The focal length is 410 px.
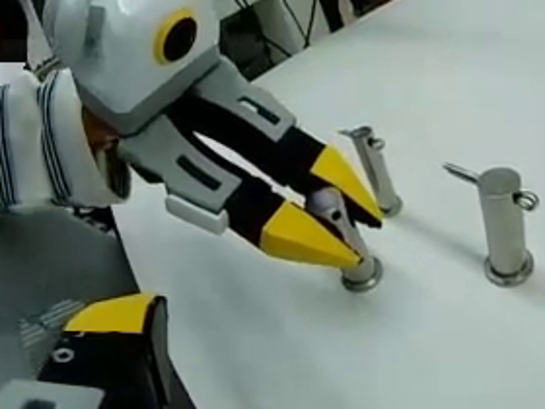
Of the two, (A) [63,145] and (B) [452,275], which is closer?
(B) [452,275]

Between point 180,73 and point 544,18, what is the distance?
0.429 meters

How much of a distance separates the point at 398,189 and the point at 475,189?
56 mm

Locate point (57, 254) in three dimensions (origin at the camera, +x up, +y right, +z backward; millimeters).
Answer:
(-51, -190, -326)

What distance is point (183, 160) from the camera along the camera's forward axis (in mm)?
201

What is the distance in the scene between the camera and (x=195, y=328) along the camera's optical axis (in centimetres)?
26.6

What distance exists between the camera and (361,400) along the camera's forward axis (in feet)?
0.596

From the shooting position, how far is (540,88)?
0.285 m

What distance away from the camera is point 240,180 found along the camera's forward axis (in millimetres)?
201

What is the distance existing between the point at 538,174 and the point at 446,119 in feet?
0.350

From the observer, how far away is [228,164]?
0.207 m

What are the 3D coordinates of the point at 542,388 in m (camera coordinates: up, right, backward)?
(-0.088, 0.108, -0.140)

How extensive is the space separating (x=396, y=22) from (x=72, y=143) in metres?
0.489

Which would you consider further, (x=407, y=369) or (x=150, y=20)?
(x=407, y=369)

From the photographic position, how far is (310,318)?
0.233m

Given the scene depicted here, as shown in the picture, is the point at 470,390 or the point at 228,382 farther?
the point at 228,382

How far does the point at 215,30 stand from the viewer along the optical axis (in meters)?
0.197

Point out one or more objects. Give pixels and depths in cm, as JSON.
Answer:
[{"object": "table", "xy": [394, 376], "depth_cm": 18.3}]
